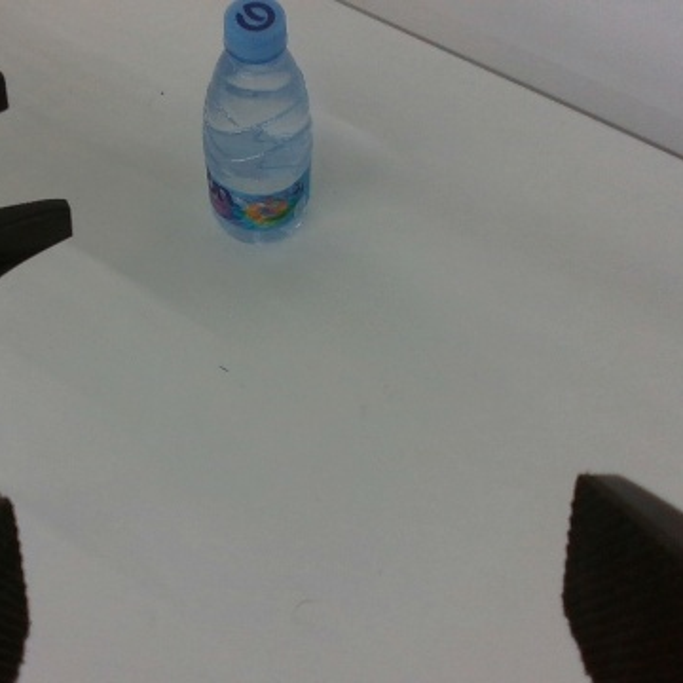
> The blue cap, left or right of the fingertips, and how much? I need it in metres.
Left by 0.014 meters.
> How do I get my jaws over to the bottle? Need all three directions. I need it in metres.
Left by 0.010 meters; up by 0.030 meters; forward by 0.390 meters.
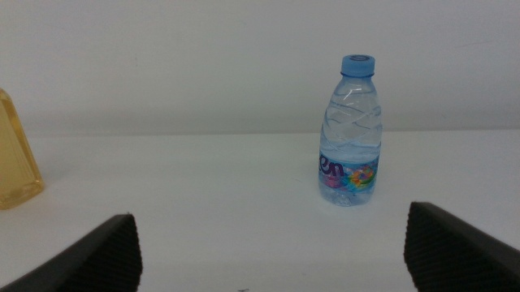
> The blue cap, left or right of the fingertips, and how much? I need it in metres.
Right by 0.089 meters.
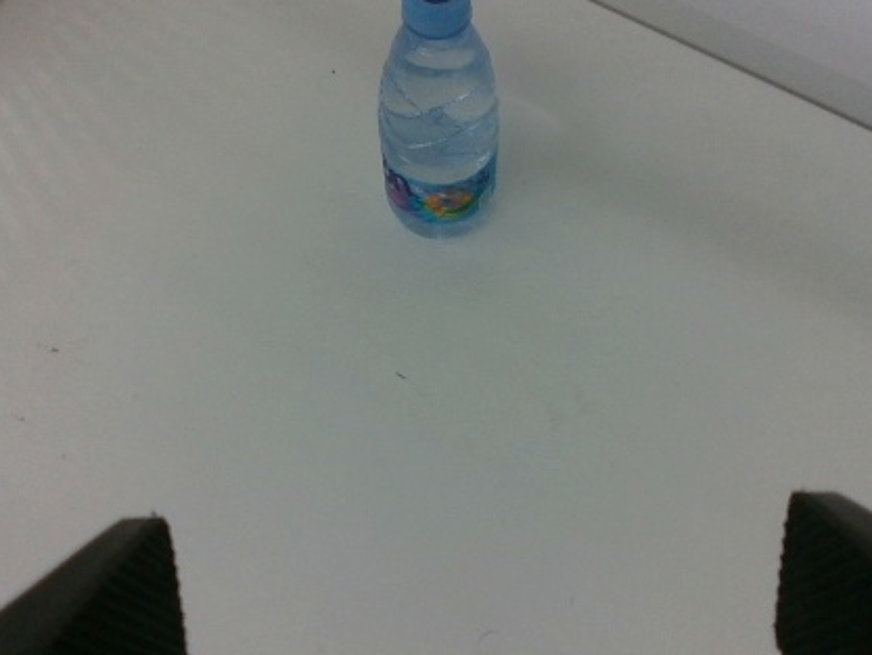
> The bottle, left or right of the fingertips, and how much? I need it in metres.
Left by 0.010 meters.
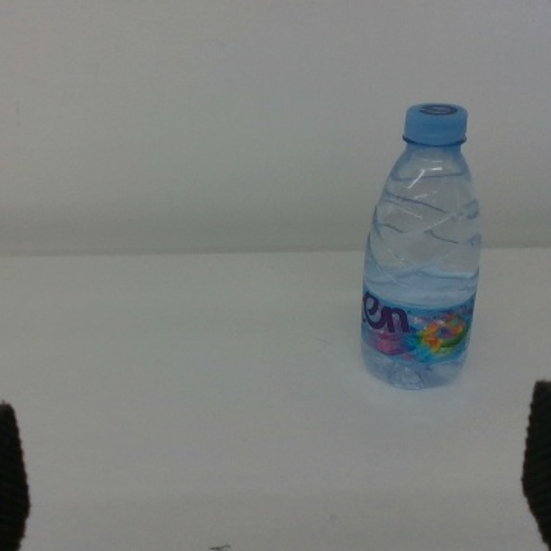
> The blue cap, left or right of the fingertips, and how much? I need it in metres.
Right by 0.089 meters.
